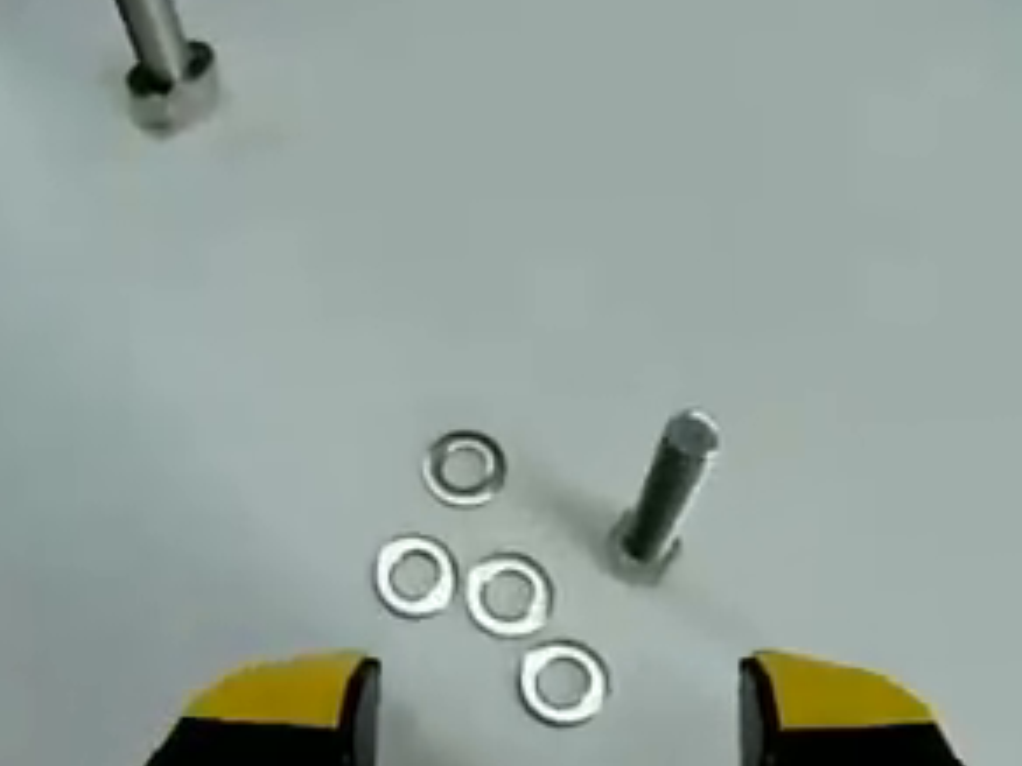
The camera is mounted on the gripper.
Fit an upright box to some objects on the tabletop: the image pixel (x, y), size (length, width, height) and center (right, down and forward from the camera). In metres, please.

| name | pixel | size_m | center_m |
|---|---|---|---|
| silver metal bolt | [645, 540] | [0.011, 0.011, 0.060] | [0.027, 0.025, 0.138] |

